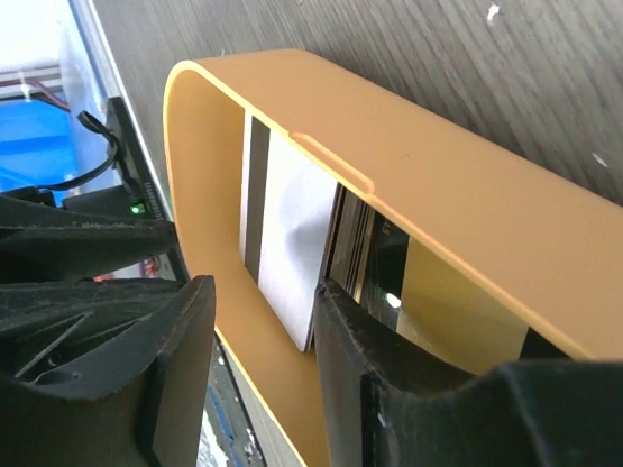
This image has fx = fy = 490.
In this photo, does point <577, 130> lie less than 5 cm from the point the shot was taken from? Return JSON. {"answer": false}
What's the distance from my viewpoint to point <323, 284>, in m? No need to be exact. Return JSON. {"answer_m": 0.13}
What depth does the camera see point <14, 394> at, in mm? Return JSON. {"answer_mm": 37}
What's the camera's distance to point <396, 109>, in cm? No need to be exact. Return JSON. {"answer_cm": 12}
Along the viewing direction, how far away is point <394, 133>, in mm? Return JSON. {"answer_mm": 105}
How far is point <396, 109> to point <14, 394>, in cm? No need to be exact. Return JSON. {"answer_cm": 10}
